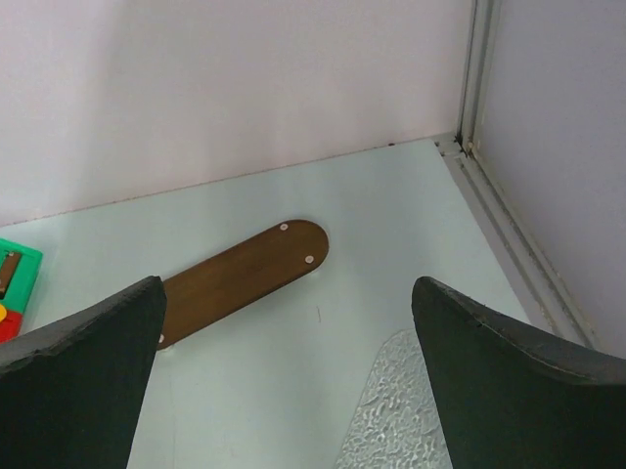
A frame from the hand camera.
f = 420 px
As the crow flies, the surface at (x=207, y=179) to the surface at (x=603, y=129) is 59.2 cm.
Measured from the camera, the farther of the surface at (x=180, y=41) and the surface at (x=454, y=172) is the surface at (x=454, y=172).
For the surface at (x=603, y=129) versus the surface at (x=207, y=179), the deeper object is the surface at (x=207, y=179).
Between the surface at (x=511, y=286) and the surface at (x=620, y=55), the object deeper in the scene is the surface at (x=511, y=286).
